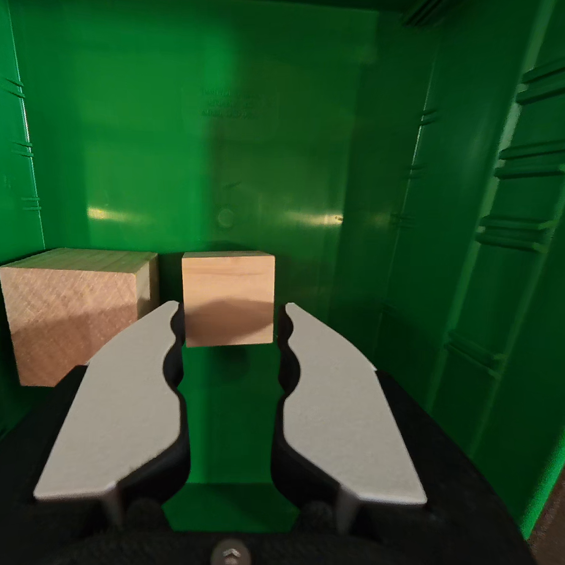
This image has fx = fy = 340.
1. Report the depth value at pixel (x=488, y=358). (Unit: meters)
approx. 0.140 m
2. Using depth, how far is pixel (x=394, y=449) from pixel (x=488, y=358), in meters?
approx. 0.086 m
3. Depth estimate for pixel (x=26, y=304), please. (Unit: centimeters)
approx. 11.6 cm
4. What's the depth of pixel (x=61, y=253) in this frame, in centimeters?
approx. 14.7 cm
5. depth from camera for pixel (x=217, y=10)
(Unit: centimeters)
approx. 15.5 cm
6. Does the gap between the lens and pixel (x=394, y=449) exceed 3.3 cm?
yes
